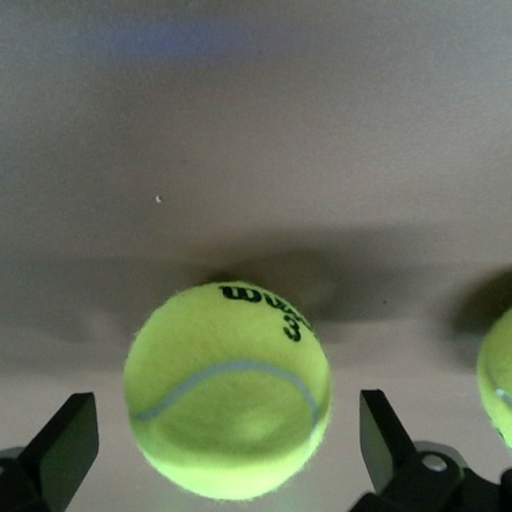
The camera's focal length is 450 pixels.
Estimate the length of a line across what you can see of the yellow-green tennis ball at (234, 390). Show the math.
Real span ≈ 6.2 cm
Endpoints: (124, 390), (331, 390)
Span in the image = 331 − 124 = 207 px
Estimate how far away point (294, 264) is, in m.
0.156
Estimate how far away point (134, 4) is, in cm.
10.7
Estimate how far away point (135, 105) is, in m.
0.122
